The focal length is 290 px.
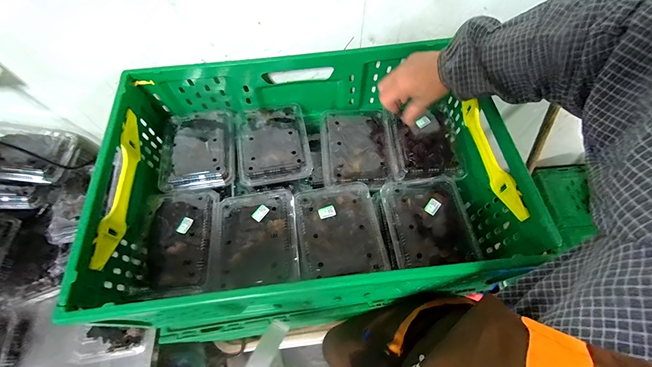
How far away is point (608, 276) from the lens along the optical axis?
0.642ft

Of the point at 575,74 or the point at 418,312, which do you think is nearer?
the point at 575,74

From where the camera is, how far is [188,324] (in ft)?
1.648

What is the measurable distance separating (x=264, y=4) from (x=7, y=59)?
0.452 m

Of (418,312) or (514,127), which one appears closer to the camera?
(418,312)

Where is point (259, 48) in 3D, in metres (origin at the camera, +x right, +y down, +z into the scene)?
(-0.116, -0.235, 0.506)

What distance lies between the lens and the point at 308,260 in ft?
1.468

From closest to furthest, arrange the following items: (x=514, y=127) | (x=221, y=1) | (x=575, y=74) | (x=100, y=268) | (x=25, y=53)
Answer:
1. (x=575, y=74)
2. (x=100, y=268)
3. (x=221, y=1)
4. (x=25, y=53)
5. (x=514, y=127)

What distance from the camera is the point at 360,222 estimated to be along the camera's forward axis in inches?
19.61

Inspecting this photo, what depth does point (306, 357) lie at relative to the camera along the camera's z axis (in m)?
1.273

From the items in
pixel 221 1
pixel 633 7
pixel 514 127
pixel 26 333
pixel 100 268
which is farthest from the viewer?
pixel 514 127

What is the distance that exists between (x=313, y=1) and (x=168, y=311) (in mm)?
550

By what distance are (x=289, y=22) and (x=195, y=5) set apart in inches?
5.65

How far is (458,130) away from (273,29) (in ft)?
1.272

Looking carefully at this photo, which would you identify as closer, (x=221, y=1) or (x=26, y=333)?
(x=221, y=1)

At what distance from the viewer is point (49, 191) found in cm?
63.8

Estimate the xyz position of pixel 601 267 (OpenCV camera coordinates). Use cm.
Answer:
(19.4, 5.9, 20.5)

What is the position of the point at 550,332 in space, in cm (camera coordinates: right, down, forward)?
(15.6, 10.4, 20.3)

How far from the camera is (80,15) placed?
0.443 m

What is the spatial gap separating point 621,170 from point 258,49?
1.640ft

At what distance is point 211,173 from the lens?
52.4cm

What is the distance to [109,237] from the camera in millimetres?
414

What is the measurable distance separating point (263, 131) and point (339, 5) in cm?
25.1
